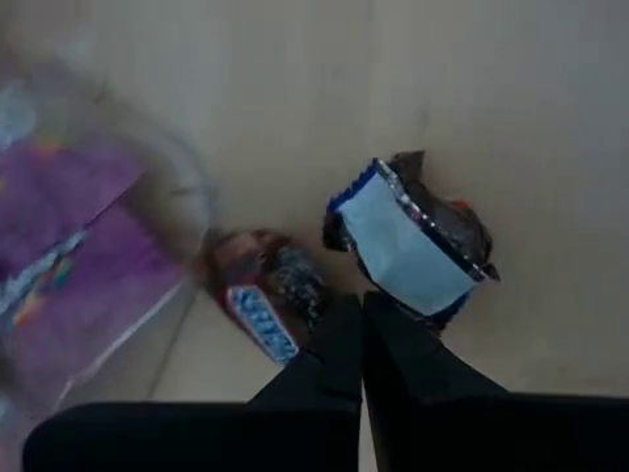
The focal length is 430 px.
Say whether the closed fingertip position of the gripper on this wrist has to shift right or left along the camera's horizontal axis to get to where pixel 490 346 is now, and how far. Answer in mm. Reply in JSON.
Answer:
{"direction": "right", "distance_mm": 36}

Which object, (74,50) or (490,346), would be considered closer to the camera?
(490,346)

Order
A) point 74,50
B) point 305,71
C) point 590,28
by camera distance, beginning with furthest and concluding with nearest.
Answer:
point 74,50 > point 305,71 > point 590,28

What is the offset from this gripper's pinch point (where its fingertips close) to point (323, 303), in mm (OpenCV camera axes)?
(-7, -1, 7)

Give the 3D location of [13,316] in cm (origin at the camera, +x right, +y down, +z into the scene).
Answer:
(-8.8, 2.4, 12.2)

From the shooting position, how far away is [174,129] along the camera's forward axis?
12.8 centimetres

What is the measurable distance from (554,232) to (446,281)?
1.24 inches

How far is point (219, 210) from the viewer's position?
12.7 cm

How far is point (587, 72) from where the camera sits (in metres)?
0.094

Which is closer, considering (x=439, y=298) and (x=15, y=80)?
(x=439, y=298)

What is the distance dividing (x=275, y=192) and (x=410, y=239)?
4.5 centimetres

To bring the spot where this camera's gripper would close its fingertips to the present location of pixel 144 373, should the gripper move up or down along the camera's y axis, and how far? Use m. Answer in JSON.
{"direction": "down", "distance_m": 0.028}

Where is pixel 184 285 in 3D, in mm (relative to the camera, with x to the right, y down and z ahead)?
(-41, 16, 134)

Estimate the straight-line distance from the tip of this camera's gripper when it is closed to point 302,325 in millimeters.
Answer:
15

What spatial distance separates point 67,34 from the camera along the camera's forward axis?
0.135 m

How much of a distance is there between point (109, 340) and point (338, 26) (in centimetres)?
11.0

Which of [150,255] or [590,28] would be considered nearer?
[590,28]

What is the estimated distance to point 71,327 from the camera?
124 mm

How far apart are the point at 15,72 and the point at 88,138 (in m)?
0.043

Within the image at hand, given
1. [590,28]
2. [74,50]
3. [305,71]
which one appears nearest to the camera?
[590,28]

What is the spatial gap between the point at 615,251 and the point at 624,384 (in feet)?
0.107

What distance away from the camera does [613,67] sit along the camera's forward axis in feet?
0.303

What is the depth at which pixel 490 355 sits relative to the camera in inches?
4.34

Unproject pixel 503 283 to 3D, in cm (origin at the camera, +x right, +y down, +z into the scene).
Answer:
(4.7, 1.2, 10.6)

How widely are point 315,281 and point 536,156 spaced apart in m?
0.062

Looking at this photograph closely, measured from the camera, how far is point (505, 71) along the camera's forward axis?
99 mm

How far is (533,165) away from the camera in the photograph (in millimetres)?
100
